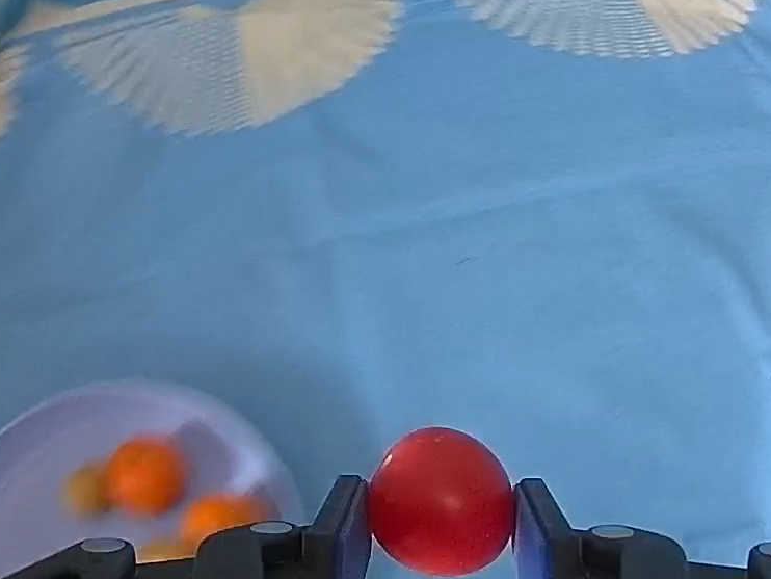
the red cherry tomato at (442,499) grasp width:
2.8 centimeters
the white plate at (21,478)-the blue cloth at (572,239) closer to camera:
The white plate
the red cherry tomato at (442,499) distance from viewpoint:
13.4 centimeters
